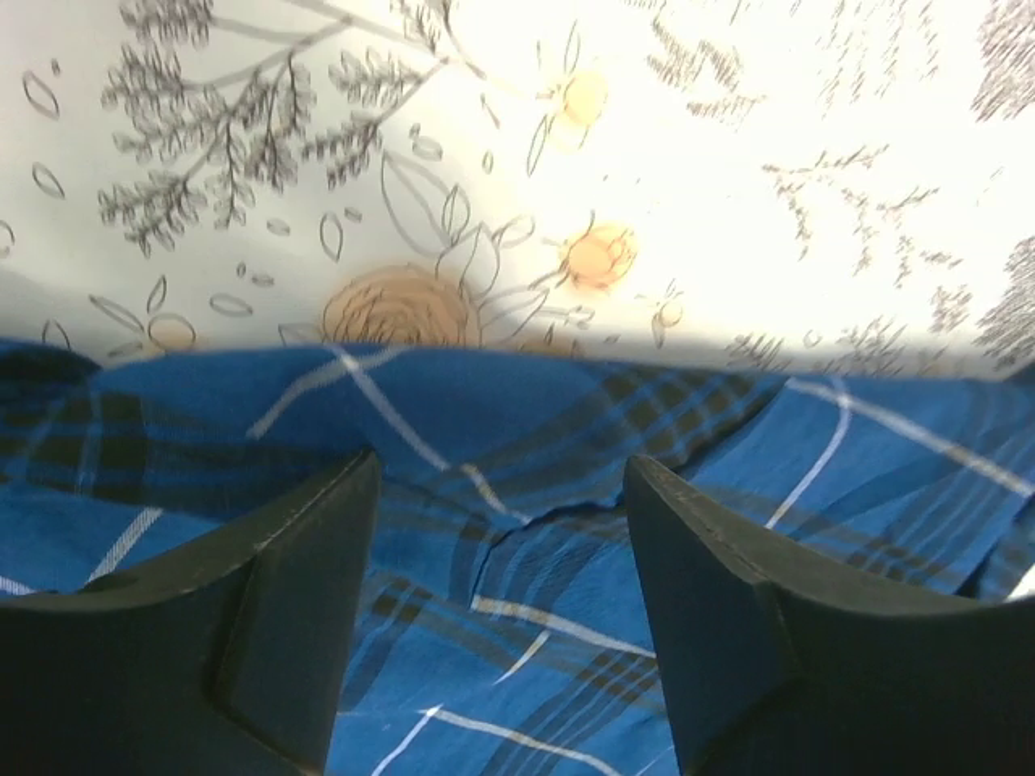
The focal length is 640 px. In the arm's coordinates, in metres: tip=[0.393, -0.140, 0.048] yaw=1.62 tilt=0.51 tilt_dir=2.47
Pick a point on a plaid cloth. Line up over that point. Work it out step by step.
Plaid cloth: at (505, 658)
Going straight down, the gripper lands at: (480, 439)
Gap right in the image ≈ 0.009 m
Gap up in the image ≈ -0.097 m
Image right, in the arm's axes = (cos(yaw), sin(yaw)) = (cos(1.62), sin(1.62)) = (-0.049, 0.999)
Image up, in the arm's axes = (-sin(yaw), cos(yaw)) = (-0.999, -0.049)
Move = gap right × image right + gap up × image up = 0.009 × (-0.049, 0.999) + (-0.097) × (-0.999, -0.049) = (0.096, 0.014) m
New position = tip + move = (0.393, -0.140) + (0.096, 0.014) = (0.489, -0.126) m
Length of the move = √(0.096² + 0.014²) = 0.097 m
Lined up before the move (within 0.02 m)? 0.097 ≥ 0.02, so no
